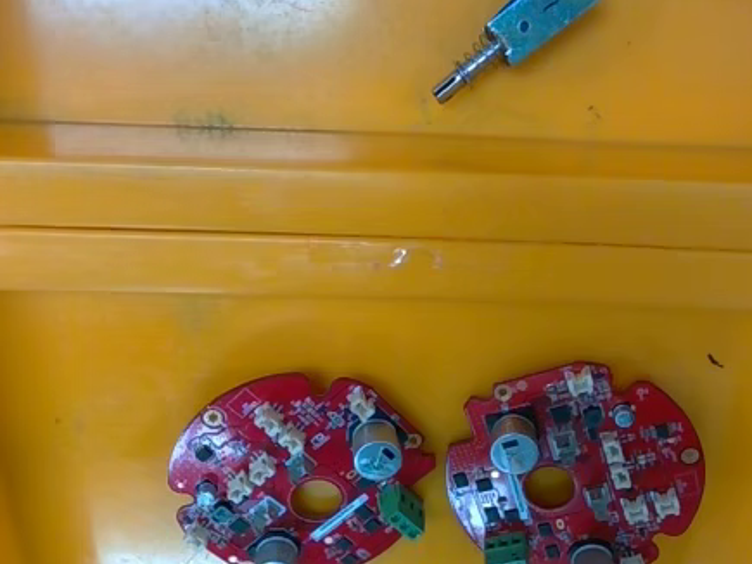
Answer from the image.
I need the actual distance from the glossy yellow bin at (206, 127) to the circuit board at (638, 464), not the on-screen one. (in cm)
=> 18.1 cm.
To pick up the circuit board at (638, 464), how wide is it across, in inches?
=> 3.6 in.
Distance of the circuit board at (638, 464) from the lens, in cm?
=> 23.8 cm.
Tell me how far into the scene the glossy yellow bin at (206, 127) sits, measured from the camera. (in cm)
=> 20.8 cm.
